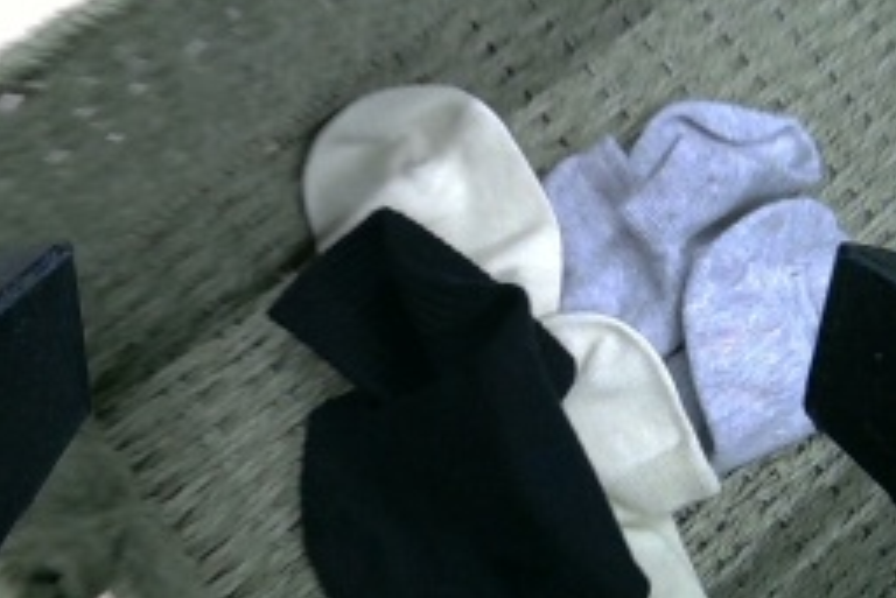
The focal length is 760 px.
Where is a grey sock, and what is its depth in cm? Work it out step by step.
Position in the image: (705, 267)
Edges: (732, 465), (775, 203)
Size in the image = √((775 - 732)² + (465 - 203)²) = 266 px
Real size ≈ 8.3 cm
Distance = focal length × real size / size in the image = 760 × 8.3 / 266 = 23.7 cm
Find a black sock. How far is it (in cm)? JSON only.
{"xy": [446, 463], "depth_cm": 20.9}
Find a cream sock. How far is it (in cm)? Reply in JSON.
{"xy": [428, 162], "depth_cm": 25.5}
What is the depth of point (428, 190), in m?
0.255
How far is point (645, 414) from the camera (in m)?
0.235
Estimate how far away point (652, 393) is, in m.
0.233
